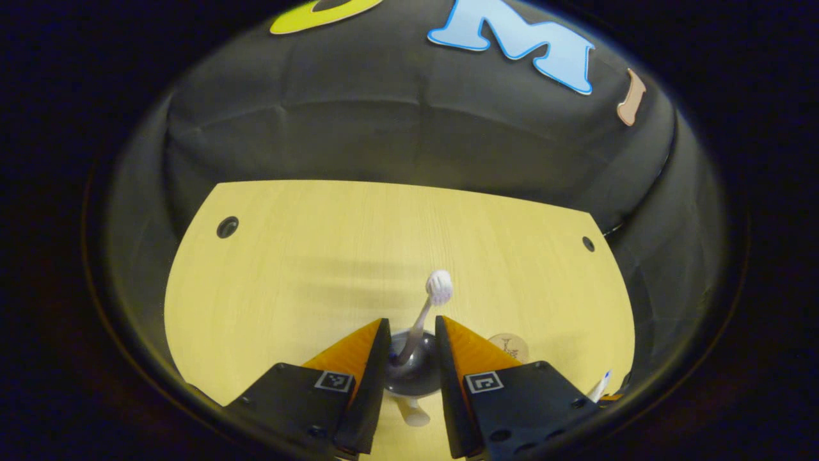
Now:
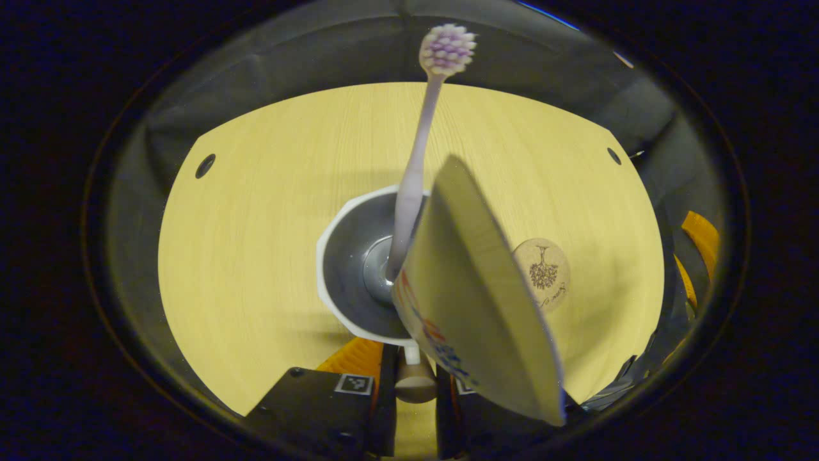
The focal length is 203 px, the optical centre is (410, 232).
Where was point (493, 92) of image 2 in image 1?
[483, 198]
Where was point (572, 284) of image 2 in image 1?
hidden
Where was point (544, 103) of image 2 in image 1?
[529, 202]
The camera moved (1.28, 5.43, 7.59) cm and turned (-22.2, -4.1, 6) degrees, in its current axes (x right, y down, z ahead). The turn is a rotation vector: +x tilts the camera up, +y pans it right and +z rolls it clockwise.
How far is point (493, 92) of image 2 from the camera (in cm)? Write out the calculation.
In image 1: (483, 198)
Lens distortion: too large to triangulate
Depth ~ 30.1 cm
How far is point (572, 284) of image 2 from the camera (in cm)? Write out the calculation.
In image 1: hidden, so can't triangulate
Depth ~ 19.1 cm
